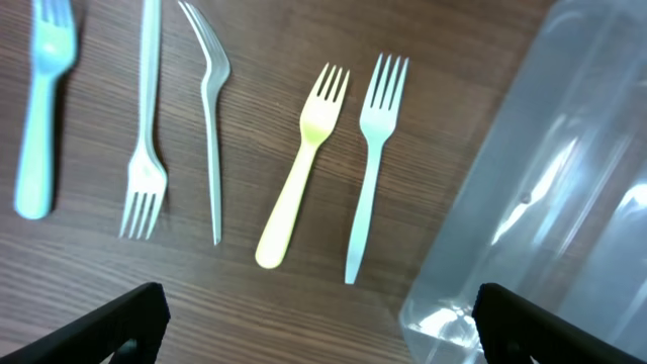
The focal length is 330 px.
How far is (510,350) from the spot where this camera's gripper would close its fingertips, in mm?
50

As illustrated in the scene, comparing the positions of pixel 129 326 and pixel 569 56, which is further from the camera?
pixel 569 56

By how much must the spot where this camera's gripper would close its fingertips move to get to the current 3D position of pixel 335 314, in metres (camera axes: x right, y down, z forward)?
(0.010, 0.078, 0.183)

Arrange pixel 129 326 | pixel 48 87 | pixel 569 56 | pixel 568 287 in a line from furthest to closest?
pixel 568 287, pixel 569 56, pixel 48 87, pixel 129 326

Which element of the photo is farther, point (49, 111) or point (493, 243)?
point (493, 243)

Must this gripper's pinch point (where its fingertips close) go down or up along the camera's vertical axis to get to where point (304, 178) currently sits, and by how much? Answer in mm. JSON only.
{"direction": "up", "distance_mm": 37}

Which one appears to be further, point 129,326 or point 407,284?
point 407,284

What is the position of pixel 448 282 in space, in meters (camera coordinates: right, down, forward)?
(0.106, 0.085, 0.280)

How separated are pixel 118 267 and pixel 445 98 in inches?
11.12

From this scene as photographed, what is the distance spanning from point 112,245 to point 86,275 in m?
0.034

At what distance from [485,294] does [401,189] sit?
0.560ft

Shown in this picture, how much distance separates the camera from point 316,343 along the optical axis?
11.14 inches

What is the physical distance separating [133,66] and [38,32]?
5.9 cm

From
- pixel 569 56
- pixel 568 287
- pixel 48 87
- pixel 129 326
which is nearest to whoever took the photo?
pixel 129 326

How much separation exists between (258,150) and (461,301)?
0.709 ft

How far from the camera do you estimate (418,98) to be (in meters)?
0.245

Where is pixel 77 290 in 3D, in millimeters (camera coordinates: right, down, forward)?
(-194, 84, 254)

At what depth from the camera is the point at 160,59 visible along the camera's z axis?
0.224 m

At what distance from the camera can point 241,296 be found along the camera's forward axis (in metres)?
0.267

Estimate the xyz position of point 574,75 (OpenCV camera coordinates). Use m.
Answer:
(0.193, -0.083, 0.250)

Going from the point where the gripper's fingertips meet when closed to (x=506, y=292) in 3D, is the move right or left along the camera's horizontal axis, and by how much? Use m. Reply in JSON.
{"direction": "right", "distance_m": 0.048}

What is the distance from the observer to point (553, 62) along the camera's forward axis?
24.7 cm

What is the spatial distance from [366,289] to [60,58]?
0.279 m

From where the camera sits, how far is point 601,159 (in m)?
0.266

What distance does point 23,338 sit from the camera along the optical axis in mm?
259

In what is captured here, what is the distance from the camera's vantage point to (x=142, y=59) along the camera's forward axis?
8.76 inches

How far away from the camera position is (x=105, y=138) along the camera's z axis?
0.760 feet
